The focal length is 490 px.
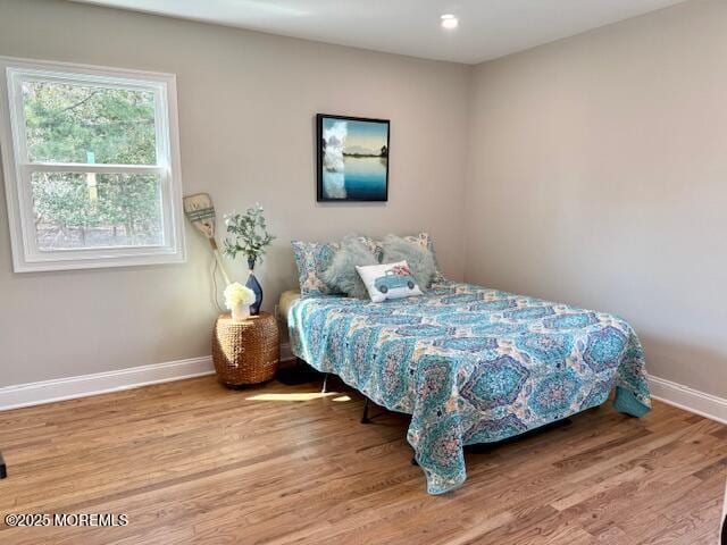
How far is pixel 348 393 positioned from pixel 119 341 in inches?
63.1

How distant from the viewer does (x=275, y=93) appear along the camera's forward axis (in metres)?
3.68

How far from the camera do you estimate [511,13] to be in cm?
313

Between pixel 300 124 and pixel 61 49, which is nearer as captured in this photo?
pixel 61 49

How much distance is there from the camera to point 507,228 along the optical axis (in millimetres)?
4270

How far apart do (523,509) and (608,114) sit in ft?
8.75

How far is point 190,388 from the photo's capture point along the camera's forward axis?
342 cm

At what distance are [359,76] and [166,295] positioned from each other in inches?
89.5

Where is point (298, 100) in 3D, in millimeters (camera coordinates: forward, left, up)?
(3775, 500, 1318)

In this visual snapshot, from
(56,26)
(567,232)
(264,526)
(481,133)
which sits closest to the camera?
(264,526)

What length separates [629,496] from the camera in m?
2.19

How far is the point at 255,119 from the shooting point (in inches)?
143

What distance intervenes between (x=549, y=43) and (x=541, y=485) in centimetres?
315

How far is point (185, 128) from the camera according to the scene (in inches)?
134

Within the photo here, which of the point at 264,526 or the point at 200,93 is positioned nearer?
the point at 264,526

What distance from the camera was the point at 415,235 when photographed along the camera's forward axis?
4461 mm

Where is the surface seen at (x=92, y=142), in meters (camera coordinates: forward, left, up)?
(3.21, 1.76, 0.85)

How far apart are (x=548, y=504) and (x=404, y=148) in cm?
305

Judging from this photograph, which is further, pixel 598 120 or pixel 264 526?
pixel 598 120

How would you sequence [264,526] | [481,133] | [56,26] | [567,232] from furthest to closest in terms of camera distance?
[481,133], [567,232], [56,26], [264,526]

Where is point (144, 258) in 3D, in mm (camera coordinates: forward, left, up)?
(3379, 1498, 97)

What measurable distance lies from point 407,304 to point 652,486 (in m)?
1.67

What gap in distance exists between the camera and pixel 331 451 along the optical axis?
8.50 ft
